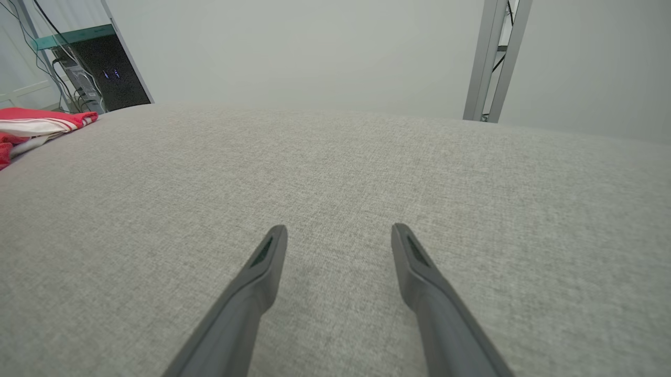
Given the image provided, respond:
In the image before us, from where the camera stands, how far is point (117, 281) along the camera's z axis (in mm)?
119

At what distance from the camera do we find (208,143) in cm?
23.6

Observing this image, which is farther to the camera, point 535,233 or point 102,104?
point 102,104

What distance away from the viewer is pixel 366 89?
55.7cm

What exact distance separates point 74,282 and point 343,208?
0.14 metres

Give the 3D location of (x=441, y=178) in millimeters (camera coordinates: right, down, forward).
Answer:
(65, -19, 158)

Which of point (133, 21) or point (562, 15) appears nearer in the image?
point (562, 15)

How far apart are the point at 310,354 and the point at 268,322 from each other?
2.0cm

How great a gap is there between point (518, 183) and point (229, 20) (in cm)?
70.5

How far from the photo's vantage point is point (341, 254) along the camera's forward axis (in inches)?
4.64

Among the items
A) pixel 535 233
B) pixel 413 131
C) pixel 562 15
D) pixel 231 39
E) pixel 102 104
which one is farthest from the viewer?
pixel 102 104

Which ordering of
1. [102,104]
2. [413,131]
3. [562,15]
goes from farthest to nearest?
[102,104]
[562,15]
[413,131]

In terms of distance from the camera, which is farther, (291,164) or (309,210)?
(291,164)

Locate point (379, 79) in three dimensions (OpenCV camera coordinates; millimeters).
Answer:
(93, -267, 532)

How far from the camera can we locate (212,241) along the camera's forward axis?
13.3 cm

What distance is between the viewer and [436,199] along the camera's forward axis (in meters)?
0.14

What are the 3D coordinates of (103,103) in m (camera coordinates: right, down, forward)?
(-1.115, -0.510, 1.208)

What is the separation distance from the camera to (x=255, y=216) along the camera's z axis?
145 millimetres

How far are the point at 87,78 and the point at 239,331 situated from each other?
5.492 ft

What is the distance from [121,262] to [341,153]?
0.485 ft

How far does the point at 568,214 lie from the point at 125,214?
0.821 feet

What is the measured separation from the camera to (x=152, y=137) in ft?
0.88

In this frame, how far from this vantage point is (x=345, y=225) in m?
0.13
